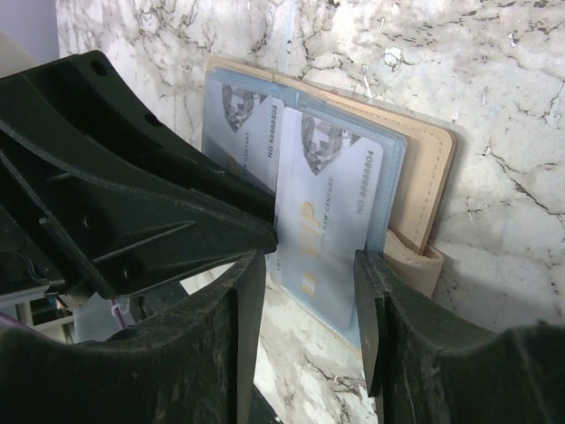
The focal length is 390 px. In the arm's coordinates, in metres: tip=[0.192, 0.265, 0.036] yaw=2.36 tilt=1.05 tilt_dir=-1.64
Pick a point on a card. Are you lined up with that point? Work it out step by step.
Card: pixel (330, 166)
Going straight down, the gripper lands at: (338, 250)
Error right in the image ≈ -0.001 m
Error up in the image ≈ 0.034 m
Image right, in the arm's axes = (cos(yaw), sin(yaw)) = (cos(2.36), sin(2.36)) = (-0.710, 0.704)
Image up, in the arm's axes = (-sin(yaw), cos(yaw)) = (-0.704, -0.710)
Move = error right * image right + error up * image up = -0.001 * (-0.710, 0.704) + 0.034 * (-0.704, -0.710) = (-0.023, -0.025) m
New position = tip + move = (0.192, 0.265) + (-0.023, -0.025) = (0.169, 0.240) m
Length of the move = sqrt((-0.023)^2 + (-0.025)^2) = 0.034 m
Lined up (within 0.02 m)? 0.034 >= 0.02, so no
